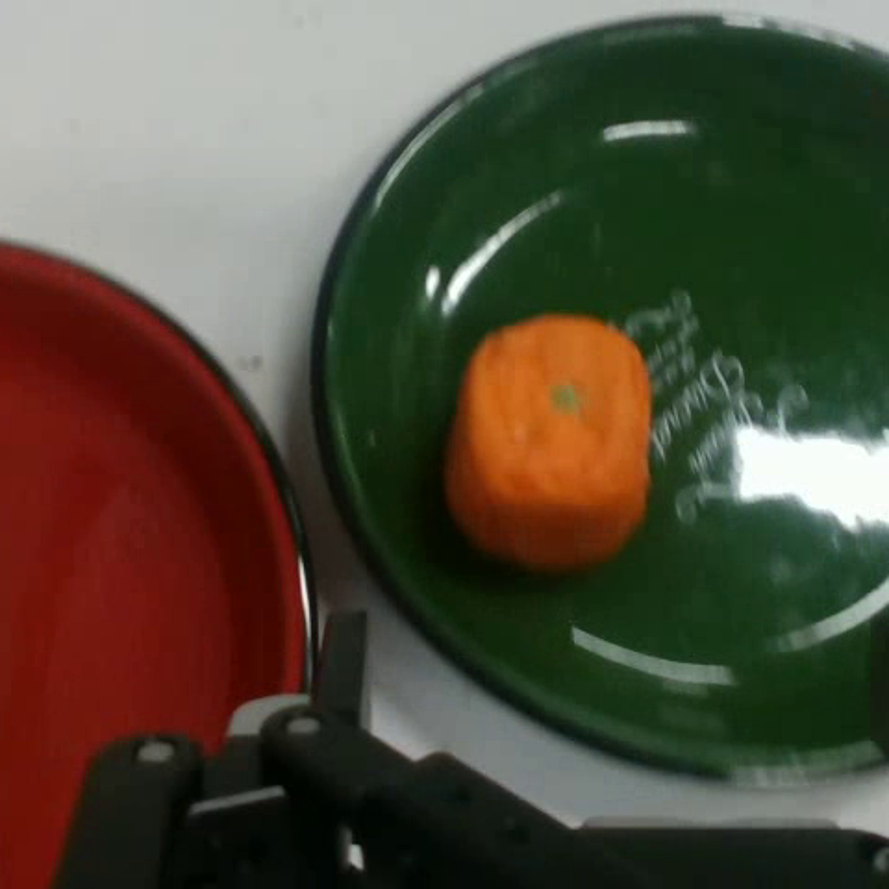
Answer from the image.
**To get the red plate located at <102, 495> centred in the shot as soon as possible, should the camera turn left or right?**
Left.

**Does the red plate located at <102, 495> fall inside the left half of the frame?**
Yes.

